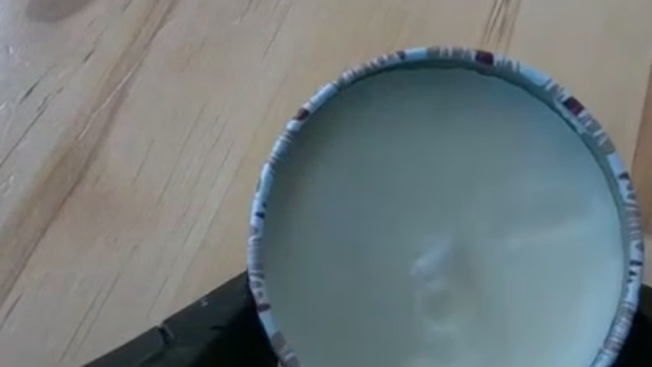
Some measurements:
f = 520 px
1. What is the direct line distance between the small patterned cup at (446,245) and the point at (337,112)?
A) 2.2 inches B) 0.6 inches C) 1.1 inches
C)
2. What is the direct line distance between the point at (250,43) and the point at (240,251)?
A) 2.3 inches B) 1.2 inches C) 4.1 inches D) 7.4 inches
A)
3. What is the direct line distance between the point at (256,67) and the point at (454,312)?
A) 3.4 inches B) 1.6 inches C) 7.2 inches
A)
